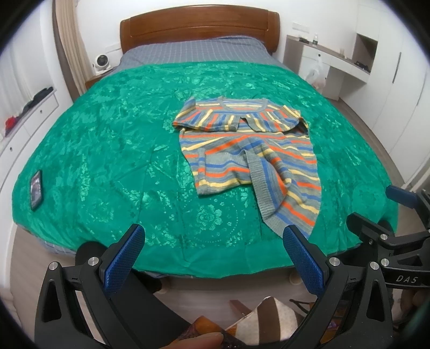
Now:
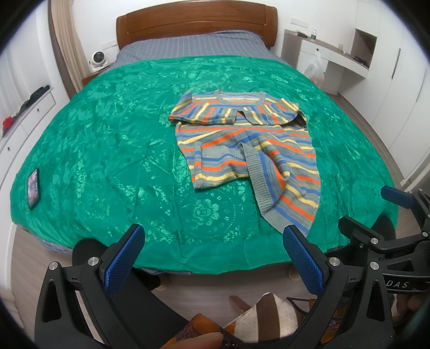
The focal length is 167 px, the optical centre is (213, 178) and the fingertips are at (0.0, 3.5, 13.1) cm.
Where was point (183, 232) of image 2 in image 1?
[187, 237]
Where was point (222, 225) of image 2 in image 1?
[225, 230]
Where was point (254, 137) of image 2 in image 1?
[256, 144]
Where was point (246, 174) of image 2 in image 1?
[249, 180]
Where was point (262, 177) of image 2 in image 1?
[264, 183]
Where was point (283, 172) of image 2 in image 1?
[285, 179]
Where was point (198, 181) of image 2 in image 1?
[202, 187]
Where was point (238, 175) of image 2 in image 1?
[241, 181]
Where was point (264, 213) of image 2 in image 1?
[265, 218]
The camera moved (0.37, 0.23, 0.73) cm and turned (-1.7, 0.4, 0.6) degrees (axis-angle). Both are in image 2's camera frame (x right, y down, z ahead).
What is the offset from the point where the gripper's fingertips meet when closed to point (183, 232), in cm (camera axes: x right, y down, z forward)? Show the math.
Same point in image 1: (187, 237)
Lens distortion: small
Corrected for the turn = (187, 237) rotated by (1.7, -0.4, -0.6) degrees = (187, 232)
Parallax in x = 187 - 183 = 4 px, too small to triangulate
Depth by eye ~ 28.5 cm
Right of the camera ~ -5.3 cm
Down from the camera ~ 9.7 cm
Offset = (right, down, depth) - fingertips = (-5.3, 9.7, 28.5) - (0.0, 3.5, 13.1) = (-5.3, 6.2, 15.4) cm
If I closed now, would that point be between the fingertips? no
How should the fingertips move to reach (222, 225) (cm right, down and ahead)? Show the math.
Same point in image 1: (225, 230)
Lens distortion: small
Corrected for the turn = (225, 230) rotated by (1.7, -0.4, -0.6) degrees = (224, 224)
Parallax in x = 224 - 222 = 2 px, too small to triangulate
Depth by eye ~ 28.9 cm
Right of the camera ~ 1.7 cm
Down from the camera ~ 8.3 cm
Offset = (right, down, depth) - fingertips = (1.7, 8.3, 28.9) - (0.0, 3.5, 13.1) = (1.7, 4.8, 15.8) cm
If I closed now, would that point be between the fingertips? no
